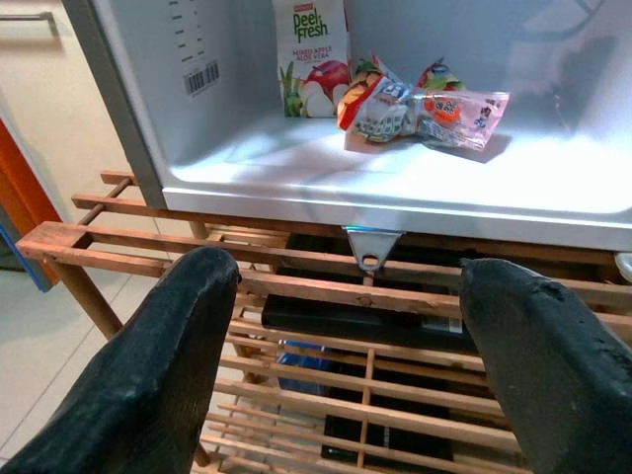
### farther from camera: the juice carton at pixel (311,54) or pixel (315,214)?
the juice carton at pixel (311,54)

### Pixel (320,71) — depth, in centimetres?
39.1 cm

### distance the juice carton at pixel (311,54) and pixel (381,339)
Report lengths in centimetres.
31.1 cm

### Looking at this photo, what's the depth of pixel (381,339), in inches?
17.5 in

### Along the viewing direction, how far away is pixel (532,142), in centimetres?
35.0 cm

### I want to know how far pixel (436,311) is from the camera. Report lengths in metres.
0.277 m

